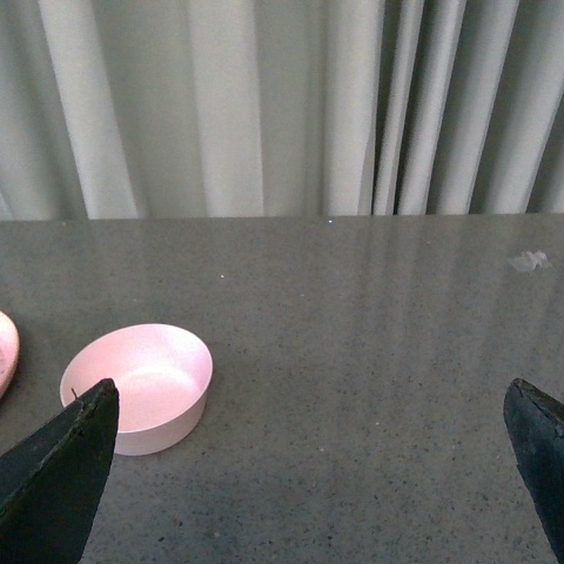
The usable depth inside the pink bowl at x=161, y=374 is 39 millimetres.
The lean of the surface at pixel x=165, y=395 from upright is 88 degrees.
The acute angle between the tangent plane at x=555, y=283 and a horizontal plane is 0 degrees.
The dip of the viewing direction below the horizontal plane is 32 degrees.
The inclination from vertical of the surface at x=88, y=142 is 9 degrees.
